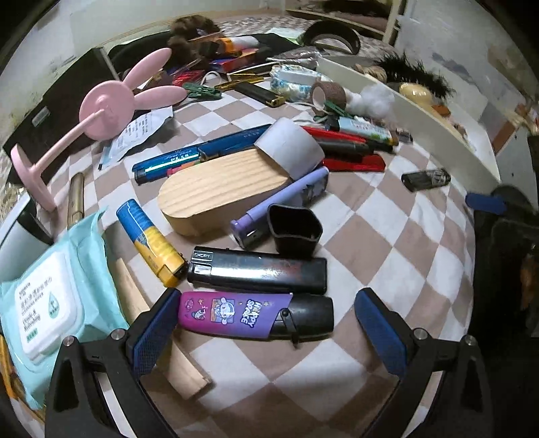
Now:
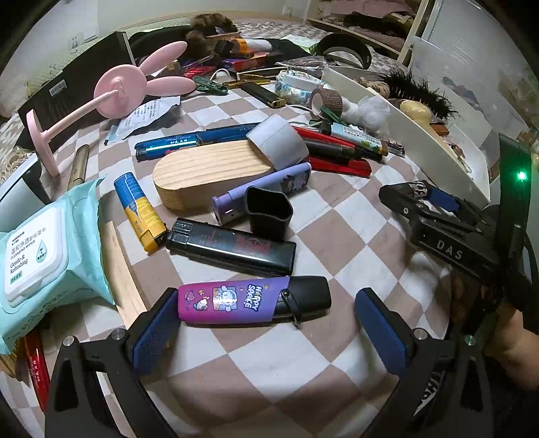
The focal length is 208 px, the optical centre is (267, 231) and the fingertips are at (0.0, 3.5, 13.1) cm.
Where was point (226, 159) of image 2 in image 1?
[237, 174]
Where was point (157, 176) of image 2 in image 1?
[163, 203]
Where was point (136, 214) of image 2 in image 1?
[148, 248]
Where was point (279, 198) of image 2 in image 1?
[306, 216]
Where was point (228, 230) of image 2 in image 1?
[254, 255]
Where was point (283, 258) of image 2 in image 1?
[316, 277]
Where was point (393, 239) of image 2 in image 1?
[416, 236]
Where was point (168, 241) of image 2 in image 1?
[189, 274]
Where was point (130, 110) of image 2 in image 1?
[120, 129]
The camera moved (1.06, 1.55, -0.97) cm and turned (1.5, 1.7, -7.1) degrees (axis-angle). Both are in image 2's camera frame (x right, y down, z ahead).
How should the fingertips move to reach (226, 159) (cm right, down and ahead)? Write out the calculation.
Match in image 1: (237, 174)
Lens distortion: too large to triangulate
Estimated depth: about 14.0 cm
Right of the camera: about -2.9 cm
Down from the camera: about -5.1 cm
From the fingertips = (right, down, depth) - fingertips = (-2.9, -5.1, 14.0) - (0.0, 3.5, 13.1) = (-2.9, -8.6, 0.9) cm
Between the fingers? no
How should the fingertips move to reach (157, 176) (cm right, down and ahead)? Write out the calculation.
Match in image 1: (163, 203)
Lens distortion: too large to triangulate
Estimated depth: about 12.5 cm
Right of the camera: about -7.6 cm
Down from the camera: about -3.8 cm
From the fingertips = (right, down, depth) - fingertips = (-7.6, -3.8, 12.5) - (0.0, 3.5, 13.1) = (-7.6, -7.3, -0.6) cm
Between the fingers? no
